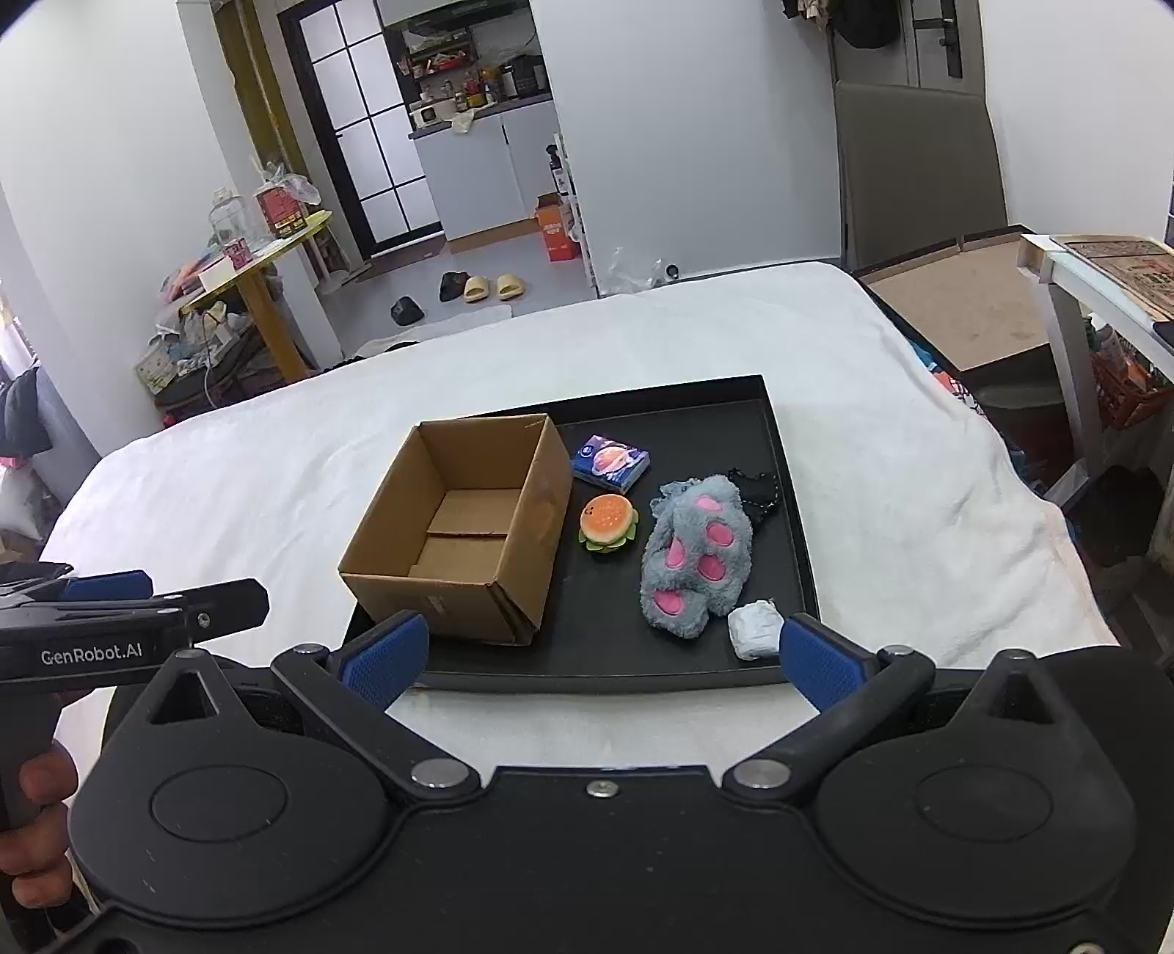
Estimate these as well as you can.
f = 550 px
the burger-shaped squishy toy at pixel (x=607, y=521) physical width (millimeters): 52
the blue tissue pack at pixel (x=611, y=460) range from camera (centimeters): 56
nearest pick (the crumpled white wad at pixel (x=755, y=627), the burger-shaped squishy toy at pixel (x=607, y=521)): crumpled white wad
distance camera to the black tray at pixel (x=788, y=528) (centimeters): 49
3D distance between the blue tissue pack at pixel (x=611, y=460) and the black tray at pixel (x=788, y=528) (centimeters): 19
